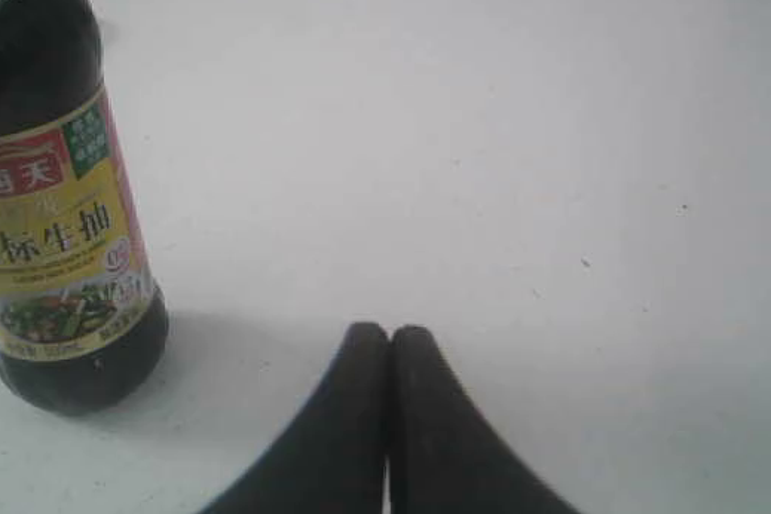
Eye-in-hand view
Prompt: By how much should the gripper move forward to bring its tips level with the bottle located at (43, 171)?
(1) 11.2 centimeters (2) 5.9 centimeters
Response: 1

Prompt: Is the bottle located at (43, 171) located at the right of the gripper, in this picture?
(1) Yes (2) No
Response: 2

